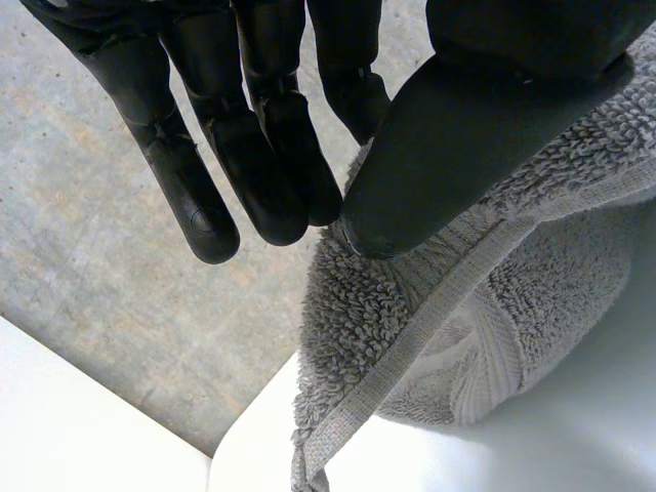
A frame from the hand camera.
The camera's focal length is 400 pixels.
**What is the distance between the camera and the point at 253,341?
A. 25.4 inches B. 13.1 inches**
A

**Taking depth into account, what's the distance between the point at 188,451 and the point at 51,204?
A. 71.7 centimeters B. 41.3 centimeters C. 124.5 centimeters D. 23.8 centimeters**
B

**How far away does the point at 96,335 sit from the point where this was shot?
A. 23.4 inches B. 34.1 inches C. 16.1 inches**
A

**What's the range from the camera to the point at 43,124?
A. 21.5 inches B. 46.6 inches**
A

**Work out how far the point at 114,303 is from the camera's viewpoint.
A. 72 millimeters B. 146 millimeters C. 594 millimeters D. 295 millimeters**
C

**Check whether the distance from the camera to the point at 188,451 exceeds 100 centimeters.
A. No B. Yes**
A

